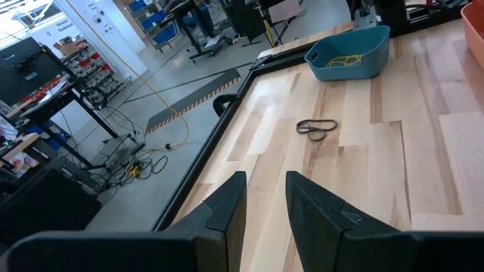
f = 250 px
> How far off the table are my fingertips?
The drop is 211 millimeters.
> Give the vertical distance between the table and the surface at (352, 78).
Its height is 0 millimeters.
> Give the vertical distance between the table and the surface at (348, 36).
Its height is 44 millimeters.
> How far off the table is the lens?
It's 290 millimeters up.
